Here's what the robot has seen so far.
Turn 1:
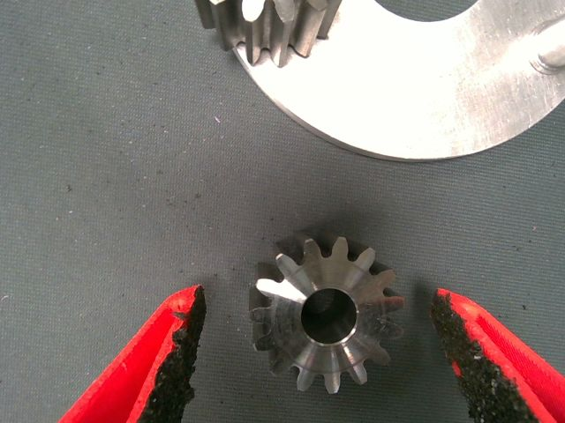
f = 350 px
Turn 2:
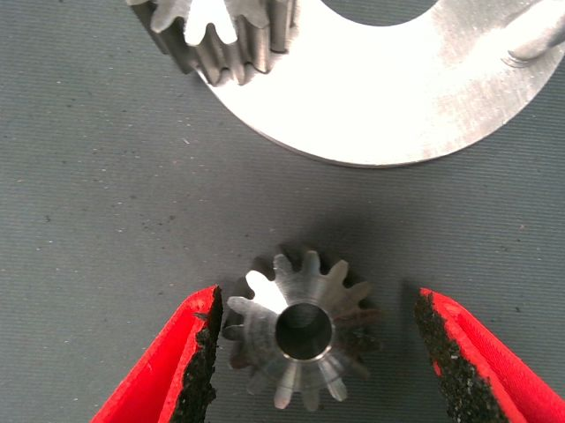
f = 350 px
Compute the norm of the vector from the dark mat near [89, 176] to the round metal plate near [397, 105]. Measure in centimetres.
10.2 cm.
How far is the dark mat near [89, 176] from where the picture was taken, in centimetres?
11.2 cm.
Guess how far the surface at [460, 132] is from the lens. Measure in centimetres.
11.0 cm.
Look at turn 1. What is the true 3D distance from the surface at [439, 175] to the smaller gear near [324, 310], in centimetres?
6.1 cm.
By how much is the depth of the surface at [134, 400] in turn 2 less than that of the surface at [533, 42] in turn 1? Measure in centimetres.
4.8 cm.
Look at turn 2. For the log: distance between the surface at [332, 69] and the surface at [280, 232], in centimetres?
5.4 cm.
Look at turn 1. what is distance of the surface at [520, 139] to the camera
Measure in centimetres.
12.2 cm.
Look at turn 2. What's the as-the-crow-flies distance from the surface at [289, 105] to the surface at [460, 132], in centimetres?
5.6 cm.
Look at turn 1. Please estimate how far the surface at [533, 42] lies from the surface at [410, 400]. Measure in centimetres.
12.8 cm.
